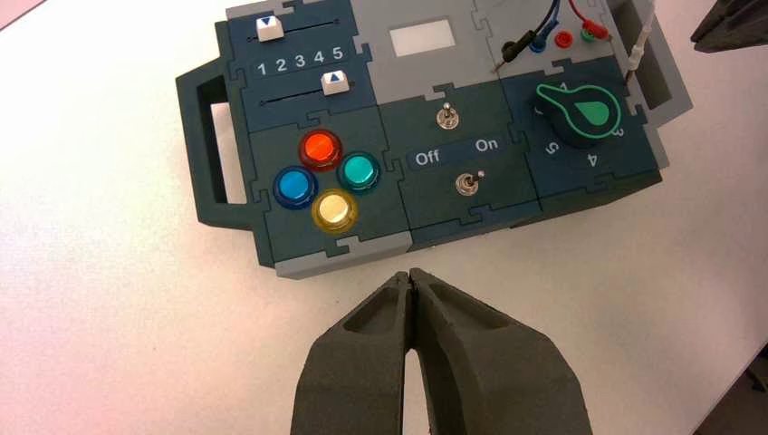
What should the robot do to move the white display near column 422, row 38 to where the green-marked knob near column 580, row 111 is? Give the distances along the camera's left/right, up/down and forward/back. In centimeters, please. Positive means right and up and forward. Format: JSON Answer: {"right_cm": 11.0, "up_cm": -6.6, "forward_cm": -3.0}
For the green-marked knob to end up at the bottom slider, does it shift right or left? Format: JSON Answer: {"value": "left"}
